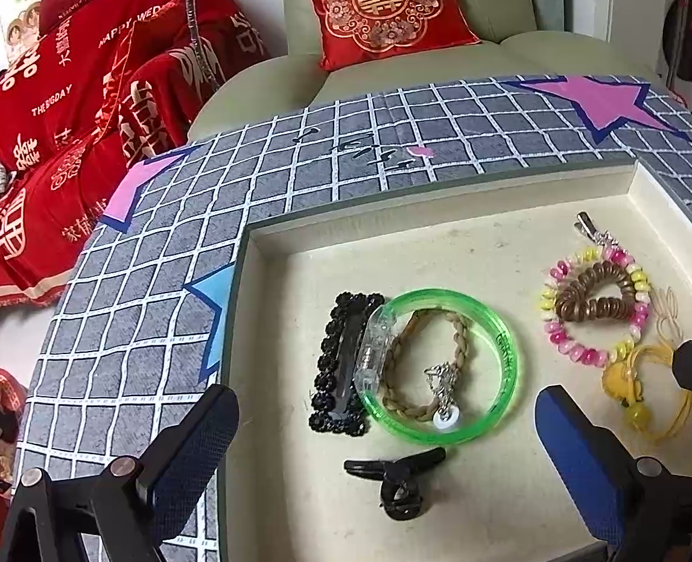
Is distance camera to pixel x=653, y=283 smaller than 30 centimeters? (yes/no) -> Yes.
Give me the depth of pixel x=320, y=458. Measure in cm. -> 16 centimeters.
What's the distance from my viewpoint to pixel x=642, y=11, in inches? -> 25 inches.
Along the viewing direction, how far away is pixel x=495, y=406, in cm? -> 15 centimeters.
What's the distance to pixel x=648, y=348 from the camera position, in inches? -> 6 inches.
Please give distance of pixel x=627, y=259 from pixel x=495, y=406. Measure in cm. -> 11 centimeters.
